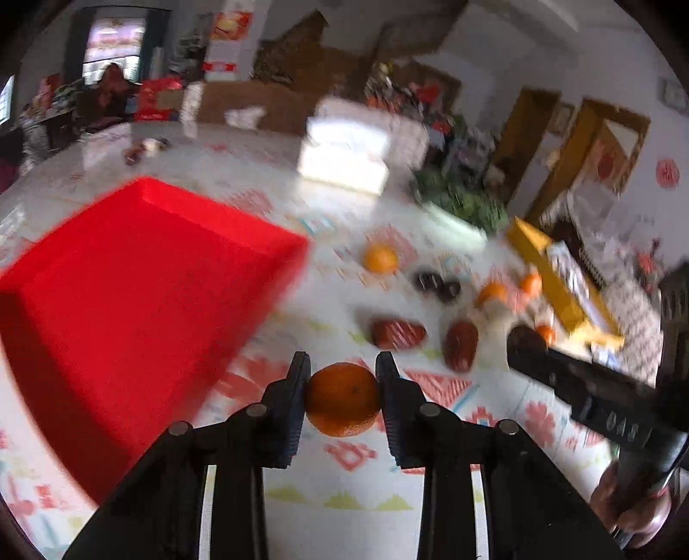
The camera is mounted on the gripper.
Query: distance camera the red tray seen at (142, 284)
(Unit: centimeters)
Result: Approx. 16.7cm.
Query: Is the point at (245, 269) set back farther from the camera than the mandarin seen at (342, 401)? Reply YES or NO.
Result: YES.
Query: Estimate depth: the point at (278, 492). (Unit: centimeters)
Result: Approx. 10.7cm.
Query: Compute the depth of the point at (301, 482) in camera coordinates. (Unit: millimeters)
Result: Approx. 114mm.
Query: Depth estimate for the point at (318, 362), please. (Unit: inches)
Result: Approx. 6.8in.
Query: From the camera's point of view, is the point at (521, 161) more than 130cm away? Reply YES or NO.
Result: YES.
